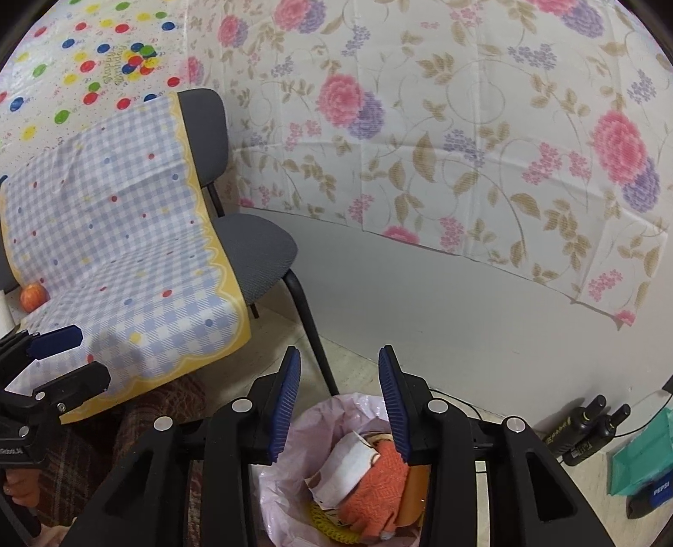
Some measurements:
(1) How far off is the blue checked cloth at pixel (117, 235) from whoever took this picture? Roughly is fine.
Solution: 483 mm
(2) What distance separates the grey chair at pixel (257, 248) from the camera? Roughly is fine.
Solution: 396 mm
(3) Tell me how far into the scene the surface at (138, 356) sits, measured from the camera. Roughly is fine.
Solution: 252 mm
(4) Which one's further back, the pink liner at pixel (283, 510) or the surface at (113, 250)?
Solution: the surface at (113, 250)
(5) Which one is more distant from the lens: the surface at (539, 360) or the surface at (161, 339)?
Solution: the surface at (539, 360)
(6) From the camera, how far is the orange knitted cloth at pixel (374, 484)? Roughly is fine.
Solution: 293 mm
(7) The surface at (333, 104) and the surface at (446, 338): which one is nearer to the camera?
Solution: the surface at (333, 104)
